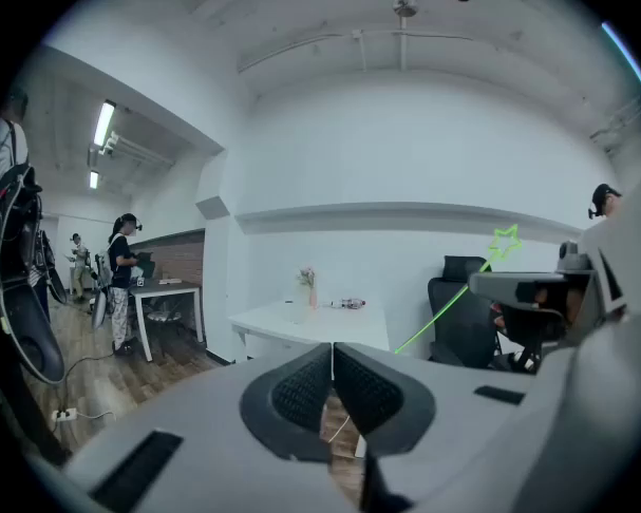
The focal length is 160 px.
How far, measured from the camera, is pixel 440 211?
0.968 meters

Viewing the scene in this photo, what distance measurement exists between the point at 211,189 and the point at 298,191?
0.840 meters

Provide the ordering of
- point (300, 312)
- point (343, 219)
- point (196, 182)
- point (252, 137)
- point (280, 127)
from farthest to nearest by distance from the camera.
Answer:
point (196, 182) → point (252, 137) → point (280, 127) → point (343, 219) → point (300, 312)

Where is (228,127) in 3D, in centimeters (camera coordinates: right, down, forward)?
(-93.0, -129.7, 123.2)

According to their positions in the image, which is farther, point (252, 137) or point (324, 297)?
point (252, 137)

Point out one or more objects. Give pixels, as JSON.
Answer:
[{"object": "stick", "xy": [504, 243]}]

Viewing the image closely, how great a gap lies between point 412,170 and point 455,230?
53.3cm

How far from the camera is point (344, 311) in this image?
991mm

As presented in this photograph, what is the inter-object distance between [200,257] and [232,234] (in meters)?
0.855

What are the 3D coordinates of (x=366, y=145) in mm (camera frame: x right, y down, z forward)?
(334, -830, 1017)

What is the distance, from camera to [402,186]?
3.032ft

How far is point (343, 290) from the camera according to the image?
1.156 m

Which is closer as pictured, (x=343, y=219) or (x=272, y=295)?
(x=343, y=219)

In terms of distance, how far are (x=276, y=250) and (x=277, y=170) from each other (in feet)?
2.260

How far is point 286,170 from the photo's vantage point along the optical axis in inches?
47.68

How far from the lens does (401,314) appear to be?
101.1 centimetres

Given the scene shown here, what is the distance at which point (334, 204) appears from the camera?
1.076 m

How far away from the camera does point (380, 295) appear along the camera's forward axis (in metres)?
1.070
